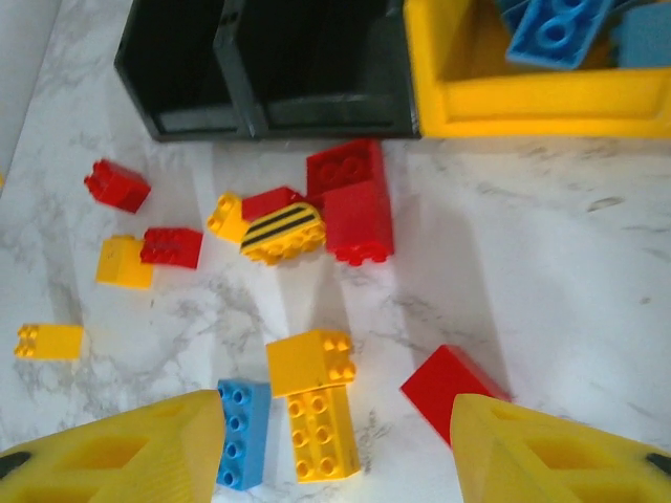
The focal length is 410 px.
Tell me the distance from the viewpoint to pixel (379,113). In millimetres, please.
About 235 millimetres
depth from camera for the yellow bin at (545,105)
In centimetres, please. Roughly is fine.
About 19 centimetres
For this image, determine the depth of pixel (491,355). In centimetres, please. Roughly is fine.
About 21 centimetres
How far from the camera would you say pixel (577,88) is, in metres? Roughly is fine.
About 0.18 metres
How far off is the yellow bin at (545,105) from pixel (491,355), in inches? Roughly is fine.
About 5 inches
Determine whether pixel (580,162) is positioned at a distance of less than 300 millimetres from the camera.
Yes
